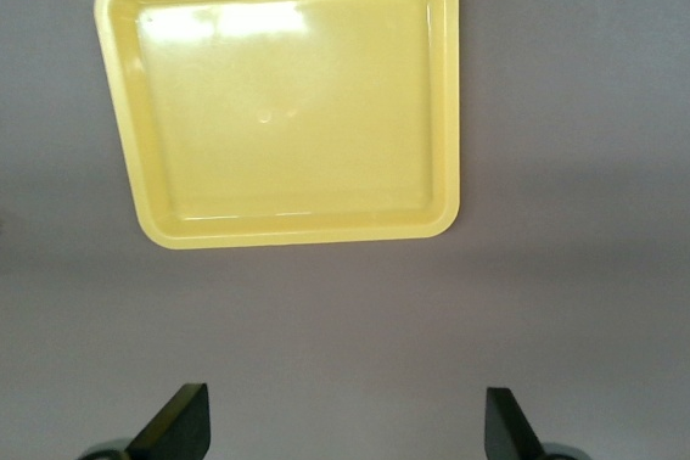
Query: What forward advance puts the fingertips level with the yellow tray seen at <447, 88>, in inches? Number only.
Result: 12.0
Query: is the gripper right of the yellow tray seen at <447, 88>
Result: No
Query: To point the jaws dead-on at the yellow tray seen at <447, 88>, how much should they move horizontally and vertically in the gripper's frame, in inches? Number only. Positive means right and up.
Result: [3.0, 6.1]
